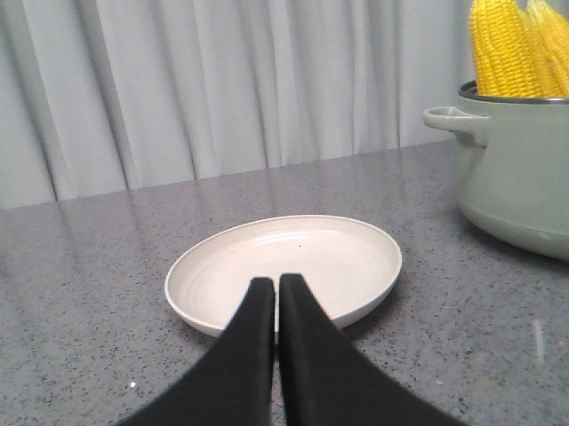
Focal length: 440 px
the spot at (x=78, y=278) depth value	0.47m
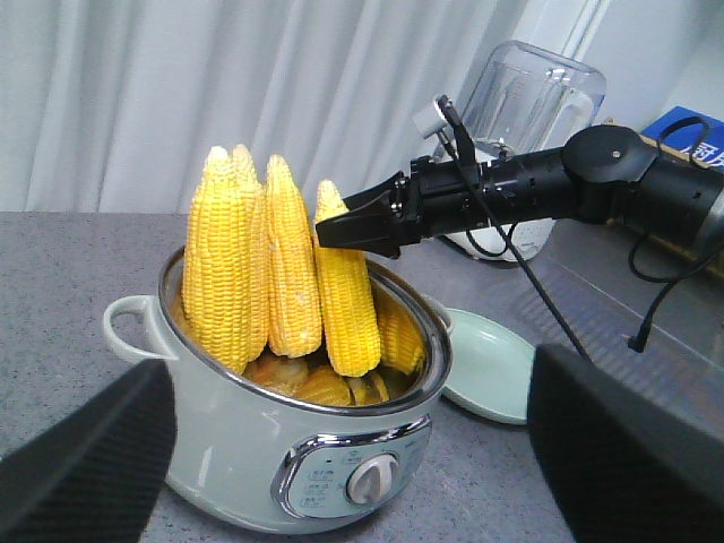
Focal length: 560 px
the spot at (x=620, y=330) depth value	0.95m
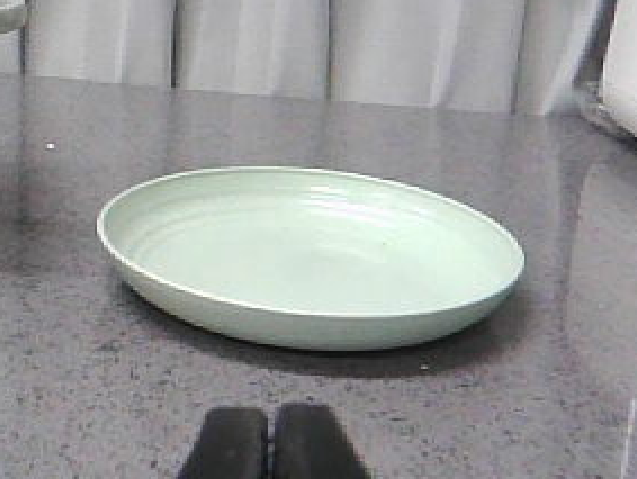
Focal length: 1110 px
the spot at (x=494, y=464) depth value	0.40m
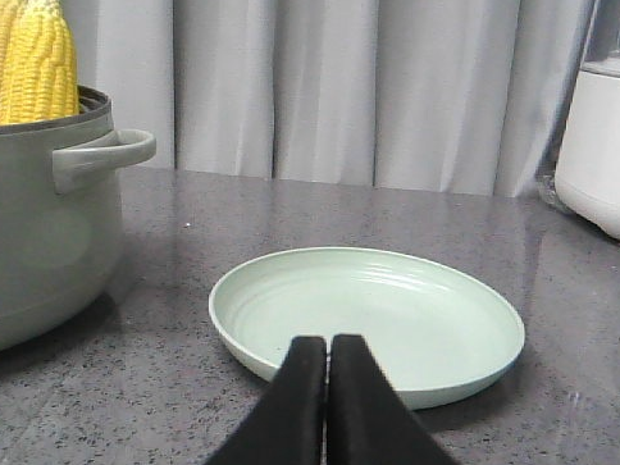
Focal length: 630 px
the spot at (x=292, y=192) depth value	0.77m
